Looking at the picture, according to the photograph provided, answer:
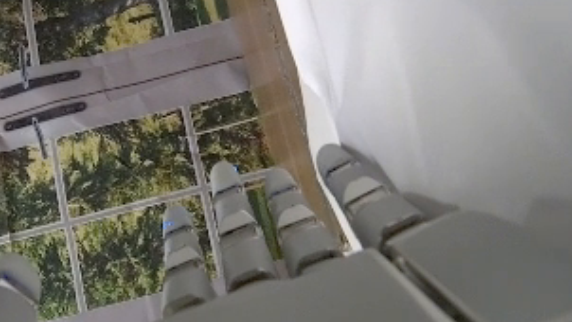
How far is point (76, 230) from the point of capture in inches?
21.53

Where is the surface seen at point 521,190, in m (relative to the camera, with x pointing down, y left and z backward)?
(0.006, -0.050, -0.107)

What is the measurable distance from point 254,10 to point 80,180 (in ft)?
1.123

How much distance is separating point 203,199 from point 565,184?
525mm

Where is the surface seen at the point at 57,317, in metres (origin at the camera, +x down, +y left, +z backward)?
(0.202, 0.319, -0.530)

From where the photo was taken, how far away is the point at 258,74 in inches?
19.83

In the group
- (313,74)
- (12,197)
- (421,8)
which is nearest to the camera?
(421,8)

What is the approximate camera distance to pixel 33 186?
54.1 centimetres

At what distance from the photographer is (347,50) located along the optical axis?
16.6cm

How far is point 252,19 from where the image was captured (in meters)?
0.423

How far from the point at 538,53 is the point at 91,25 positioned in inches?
24.44

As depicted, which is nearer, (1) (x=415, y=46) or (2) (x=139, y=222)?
(1) (x=415, y=46)

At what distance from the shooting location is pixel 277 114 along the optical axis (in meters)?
0.460

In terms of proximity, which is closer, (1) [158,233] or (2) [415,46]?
(2) [415,46]

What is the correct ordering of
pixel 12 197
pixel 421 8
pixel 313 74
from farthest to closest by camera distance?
pixel 12 197 > pixel 313 74 > pixel 421 8

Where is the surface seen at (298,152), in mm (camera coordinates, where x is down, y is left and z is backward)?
(-7, -7, -401)

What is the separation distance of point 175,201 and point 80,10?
11.87 inches

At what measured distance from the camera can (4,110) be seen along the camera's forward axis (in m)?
0.544

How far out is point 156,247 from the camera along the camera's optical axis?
1.867ft

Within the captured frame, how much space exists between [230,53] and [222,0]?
2.94 inches

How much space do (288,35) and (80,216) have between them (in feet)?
1.478

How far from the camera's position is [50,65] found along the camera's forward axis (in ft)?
1.851
